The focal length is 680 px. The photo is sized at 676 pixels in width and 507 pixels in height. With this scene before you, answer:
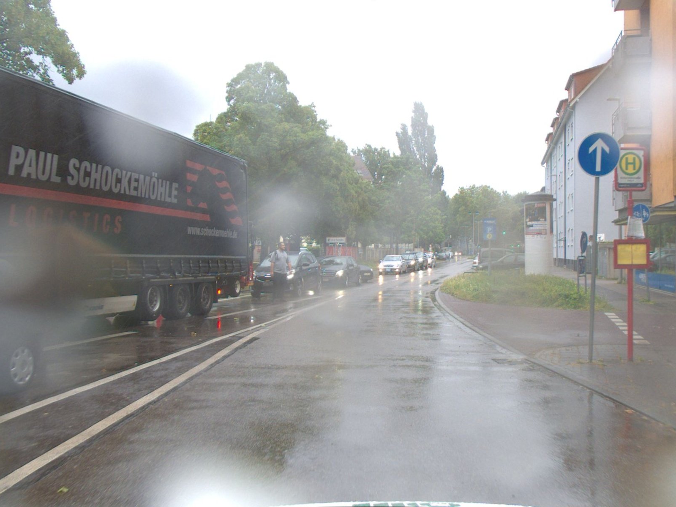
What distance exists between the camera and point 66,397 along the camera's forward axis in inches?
271

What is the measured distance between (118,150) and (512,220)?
7802mm

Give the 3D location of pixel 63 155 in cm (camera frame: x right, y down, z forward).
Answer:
(-459, -156, 1164)

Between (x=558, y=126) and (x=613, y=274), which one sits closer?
(x=558, y=126)

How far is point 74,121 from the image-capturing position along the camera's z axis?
11960 millimetres

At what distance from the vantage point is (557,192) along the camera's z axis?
379 inches

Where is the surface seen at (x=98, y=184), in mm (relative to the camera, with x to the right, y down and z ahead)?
(-4404, -1206, 12767)

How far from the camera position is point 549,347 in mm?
11464

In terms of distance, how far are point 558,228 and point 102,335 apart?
26.1ft

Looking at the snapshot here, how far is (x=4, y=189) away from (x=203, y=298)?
7034 mm

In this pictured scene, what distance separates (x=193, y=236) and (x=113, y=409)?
10.3 metres

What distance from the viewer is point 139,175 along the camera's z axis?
14187mm

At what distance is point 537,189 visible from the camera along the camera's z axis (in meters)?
9.69

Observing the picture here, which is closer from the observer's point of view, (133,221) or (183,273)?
(133,221)

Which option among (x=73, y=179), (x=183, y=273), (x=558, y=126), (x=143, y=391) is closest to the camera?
(x=143, y=391)

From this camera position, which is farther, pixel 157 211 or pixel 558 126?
pixel 157 211

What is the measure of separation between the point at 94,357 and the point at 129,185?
3289mm

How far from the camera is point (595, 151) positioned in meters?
9.38

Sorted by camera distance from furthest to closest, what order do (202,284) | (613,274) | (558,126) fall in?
1. (613,274)
2. (202,284)
3. (558,126)

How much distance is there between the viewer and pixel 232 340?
1132 centimetres

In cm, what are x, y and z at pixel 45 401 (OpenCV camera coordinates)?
(-273, 132, 653)

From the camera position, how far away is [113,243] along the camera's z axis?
13.0 m

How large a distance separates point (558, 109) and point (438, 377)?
4.05 m
